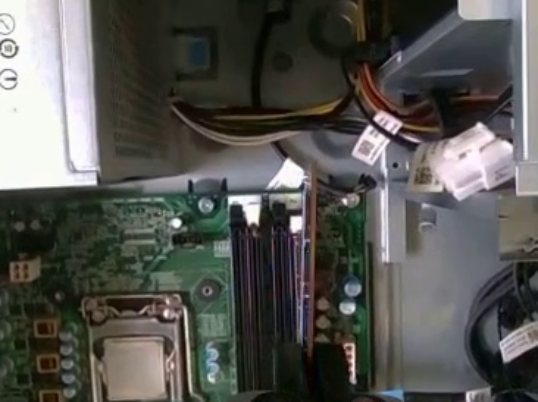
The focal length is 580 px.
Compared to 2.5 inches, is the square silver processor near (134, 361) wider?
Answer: Nope
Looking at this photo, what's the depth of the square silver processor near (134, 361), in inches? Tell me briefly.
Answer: Close to 11.5 inches.
